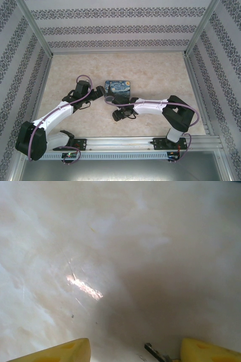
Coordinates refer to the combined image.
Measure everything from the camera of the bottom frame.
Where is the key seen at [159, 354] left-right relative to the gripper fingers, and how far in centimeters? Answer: Right by 1.4 centimeters.
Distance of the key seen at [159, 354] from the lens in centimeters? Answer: About 9.7 centimeters.
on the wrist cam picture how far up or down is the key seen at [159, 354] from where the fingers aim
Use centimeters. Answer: Down by 0.8 centimeters.
